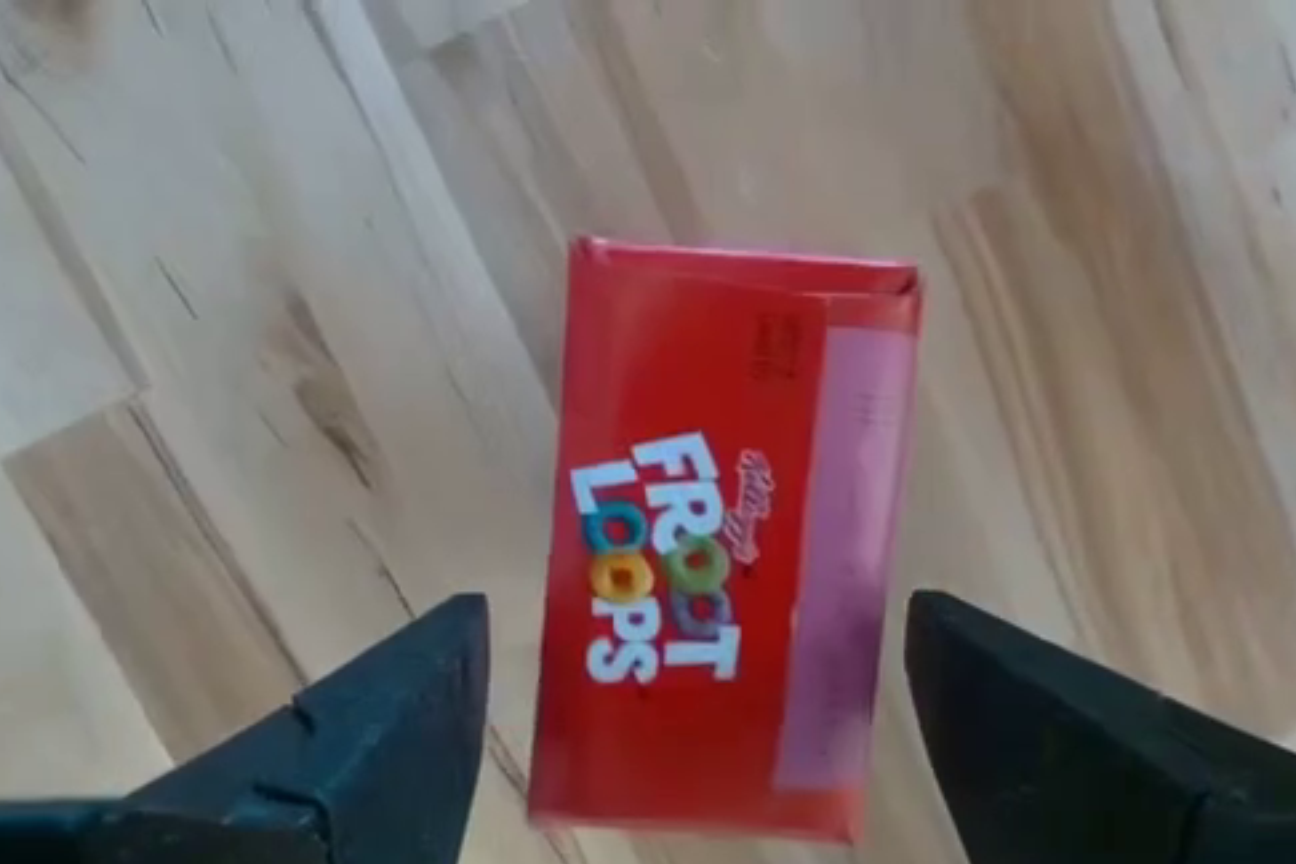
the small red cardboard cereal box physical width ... 42 millimetres.
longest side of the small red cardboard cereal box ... 71 millimetres.
